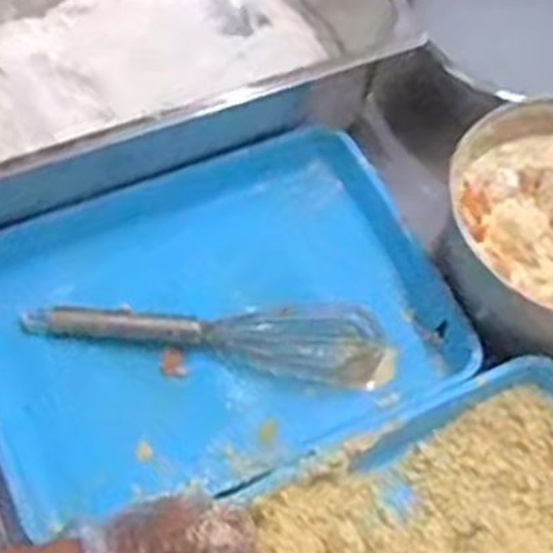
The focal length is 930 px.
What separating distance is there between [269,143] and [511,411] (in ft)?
1.105

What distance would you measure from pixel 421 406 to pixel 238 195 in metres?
0.276

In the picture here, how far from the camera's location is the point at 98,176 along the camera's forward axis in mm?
854

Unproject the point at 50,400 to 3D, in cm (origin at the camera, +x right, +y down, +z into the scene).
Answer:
(-19.4, 10.7, 79.2)

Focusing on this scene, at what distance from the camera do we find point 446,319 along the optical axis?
851 mm

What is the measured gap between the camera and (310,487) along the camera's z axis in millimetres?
745

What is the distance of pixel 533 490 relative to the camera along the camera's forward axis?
755 millimetres

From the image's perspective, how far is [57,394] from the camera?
0.796m

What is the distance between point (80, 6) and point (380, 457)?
0.593 m

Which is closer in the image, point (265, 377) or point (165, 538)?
point (165, 538)

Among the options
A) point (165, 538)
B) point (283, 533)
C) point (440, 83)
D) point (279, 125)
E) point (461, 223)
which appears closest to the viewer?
point (165, 538)

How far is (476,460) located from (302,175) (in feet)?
1.056

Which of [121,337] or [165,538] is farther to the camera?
[121,337]

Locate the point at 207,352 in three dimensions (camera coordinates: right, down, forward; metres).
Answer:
(-0.061, 0.067, 0.815)

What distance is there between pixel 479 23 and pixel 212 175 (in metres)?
0.349

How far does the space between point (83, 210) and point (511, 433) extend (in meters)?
0.429

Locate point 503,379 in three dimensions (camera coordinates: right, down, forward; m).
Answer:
(0.191, 0.087, 0.781)

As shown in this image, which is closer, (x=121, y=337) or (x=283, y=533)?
(x=283, y=533)

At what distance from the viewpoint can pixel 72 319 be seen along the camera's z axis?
81.6 centimetres

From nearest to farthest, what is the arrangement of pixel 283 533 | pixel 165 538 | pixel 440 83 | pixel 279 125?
pixel 165 538, pixel 283 533, pixel 279 125, pixel 440 83

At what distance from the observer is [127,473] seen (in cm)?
76.9

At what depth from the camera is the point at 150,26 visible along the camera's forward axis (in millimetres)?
1036

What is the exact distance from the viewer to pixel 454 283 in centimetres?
86.1
